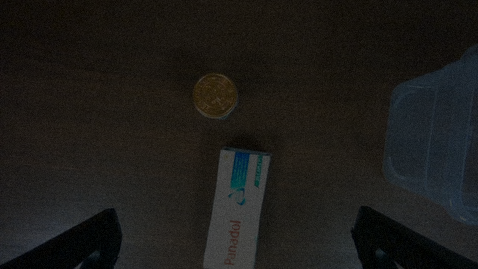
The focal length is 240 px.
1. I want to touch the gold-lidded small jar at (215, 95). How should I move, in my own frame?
Left 2.1 cm, up 1.0 cm and forward 13.6 cm
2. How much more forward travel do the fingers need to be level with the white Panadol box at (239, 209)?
Approx. 10.6 cm
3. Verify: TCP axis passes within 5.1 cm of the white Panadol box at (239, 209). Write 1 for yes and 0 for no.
0
